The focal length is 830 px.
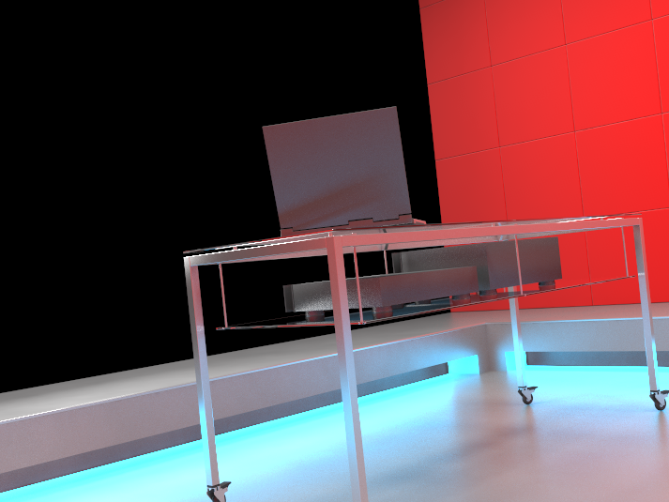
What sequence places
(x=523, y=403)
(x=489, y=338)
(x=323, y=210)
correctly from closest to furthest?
(x=323, y=210) → (x=523, y=403) → (x=489, y=338)

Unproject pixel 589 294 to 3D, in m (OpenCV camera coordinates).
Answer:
(1.46, 0.25, 4.78)

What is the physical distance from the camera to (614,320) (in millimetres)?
3841

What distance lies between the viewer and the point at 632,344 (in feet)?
12.4

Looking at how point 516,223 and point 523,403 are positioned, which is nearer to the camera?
point 516,223

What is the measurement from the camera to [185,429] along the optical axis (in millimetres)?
3170

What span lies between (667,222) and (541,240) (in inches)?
80.9

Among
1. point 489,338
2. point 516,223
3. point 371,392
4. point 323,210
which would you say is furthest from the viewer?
point 489,338

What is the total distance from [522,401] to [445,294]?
123 centimetres

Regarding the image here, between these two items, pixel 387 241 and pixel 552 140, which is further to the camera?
pixel 552 140

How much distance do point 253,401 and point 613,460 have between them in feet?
4.53

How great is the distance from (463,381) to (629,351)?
80 centimetres

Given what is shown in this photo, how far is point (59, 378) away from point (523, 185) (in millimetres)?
2932

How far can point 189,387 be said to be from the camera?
2960mm

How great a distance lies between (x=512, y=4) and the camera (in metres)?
5.03

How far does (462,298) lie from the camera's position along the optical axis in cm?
241

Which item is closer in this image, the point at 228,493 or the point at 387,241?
the point at 387,241

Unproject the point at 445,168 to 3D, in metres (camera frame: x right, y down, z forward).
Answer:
(0.72, -0.53, 5.43)

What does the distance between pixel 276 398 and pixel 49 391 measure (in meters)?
0.87

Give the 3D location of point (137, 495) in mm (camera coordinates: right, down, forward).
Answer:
(-580, 721, 2423)

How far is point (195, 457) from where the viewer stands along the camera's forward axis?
2.89 m

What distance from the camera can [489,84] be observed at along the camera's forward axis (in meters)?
5.17

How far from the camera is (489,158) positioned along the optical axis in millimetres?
5193
